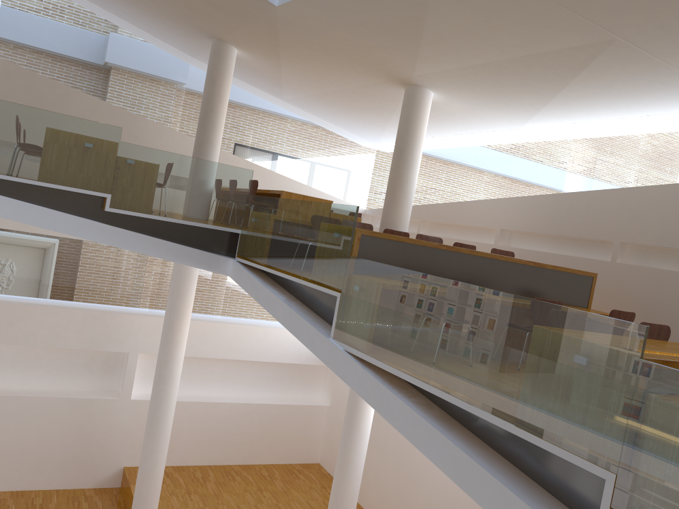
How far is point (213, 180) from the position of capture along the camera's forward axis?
736 cm

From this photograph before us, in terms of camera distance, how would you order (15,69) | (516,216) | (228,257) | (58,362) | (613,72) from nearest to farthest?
(613,72)
(228,257)
(516,216)
(15,69)
(58,362)

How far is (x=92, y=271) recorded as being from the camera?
11.3 m

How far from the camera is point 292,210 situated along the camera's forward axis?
645 cm

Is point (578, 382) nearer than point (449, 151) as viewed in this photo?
Yes

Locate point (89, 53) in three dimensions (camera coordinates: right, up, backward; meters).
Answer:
(-4.50, 3.61, -10.84)

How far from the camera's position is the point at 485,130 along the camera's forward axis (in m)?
10.1

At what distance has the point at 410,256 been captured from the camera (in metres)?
5.72

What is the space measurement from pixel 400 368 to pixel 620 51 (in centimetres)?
388

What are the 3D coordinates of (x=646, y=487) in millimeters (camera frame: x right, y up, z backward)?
(1479, -1125, -2901)

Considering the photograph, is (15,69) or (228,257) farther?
(15,69)

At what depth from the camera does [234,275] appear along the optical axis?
24.5 ft

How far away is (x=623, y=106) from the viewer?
7359 mm

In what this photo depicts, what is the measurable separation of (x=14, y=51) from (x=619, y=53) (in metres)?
9.53

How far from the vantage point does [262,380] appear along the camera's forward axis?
13255 millimetres

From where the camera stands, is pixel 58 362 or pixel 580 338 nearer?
pixel 580 338

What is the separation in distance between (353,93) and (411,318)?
6.60 m

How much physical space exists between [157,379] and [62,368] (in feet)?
8.57

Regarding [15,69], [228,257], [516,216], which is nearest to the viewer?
[228,257]

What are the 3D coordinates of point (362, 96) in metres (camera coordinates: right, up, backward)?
(0.40, 2.69, -10.23)

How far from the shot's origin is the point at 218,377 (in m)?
12.8

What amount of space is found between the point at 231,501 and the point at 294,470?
2.16 meters

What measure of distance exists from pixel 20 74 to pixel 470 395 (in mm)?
9683
